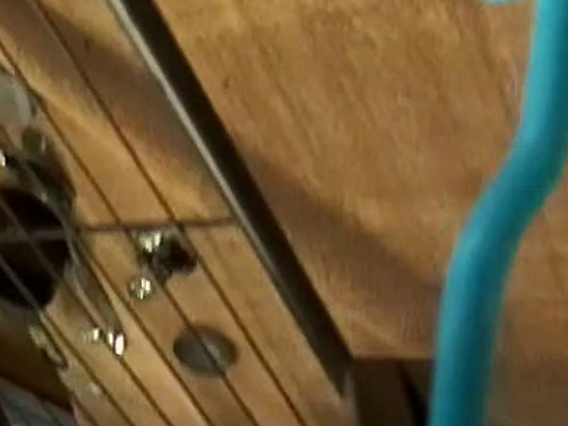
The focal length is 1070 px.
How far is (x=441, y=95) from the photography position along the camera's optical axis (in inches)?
20.20

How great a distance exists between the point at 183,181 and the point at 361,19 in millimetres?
170

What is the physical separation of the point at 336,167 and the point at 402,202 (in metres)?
0.039

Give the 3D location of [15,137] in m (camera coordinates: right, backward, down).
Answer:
(-0.167, -0.662, -0.047)

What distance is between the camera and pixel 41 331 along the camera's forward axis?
81.1cm

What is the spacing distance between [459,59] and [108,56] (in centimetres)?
19.2

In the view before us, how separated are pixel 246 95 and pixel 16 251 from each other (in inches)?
10.46

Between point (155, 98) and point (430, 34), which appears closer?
point (430, 34)

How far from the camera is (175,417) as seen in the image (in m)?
0.816

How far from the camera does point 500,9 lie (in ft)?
1.543

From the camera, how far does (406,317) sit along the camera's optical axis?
62.7 cm

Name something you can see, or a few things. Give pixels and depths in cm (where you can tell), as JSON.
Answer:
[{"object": "thin turquoise coat hanger", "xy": [513, 191]}, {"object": "black metal-barred rack", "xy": [159, 48], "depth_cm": 38.5}]

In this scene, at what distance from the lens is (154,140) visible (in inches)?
24.00

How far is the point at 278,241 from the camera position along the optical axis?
0.433m

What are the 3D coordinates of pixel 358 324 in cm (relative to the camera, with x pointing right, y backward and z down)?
(4.4, -64.7, 6.8)

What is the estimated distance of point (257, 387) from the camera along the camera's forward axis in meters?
0.742
